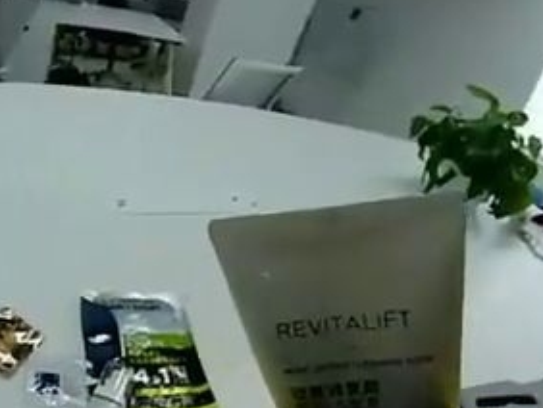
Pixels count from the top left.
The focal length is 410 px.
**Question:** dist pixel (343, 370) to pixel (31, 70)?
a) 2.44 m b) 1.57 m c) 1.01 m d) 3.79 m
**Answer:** a)

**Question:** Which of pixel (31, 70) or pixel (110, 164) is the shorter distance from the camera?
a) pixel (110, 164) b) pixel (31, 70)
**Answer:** a)

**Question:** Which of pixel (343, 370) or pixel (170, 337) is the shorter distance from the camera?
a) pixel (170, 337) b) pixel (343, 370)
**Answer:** b)

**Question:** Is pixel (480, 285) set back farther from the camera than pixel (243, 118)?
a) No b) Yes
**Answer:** a)

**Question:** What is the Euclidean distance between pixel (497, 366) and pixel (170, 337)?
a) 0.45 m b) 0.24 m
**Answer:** a)

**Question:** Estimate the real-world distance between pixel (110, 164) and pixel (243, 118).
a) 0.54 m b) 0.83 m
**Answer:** a)

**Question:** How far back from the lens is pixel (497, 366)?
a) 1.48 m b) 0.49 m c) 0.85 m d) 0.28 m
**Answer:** b)

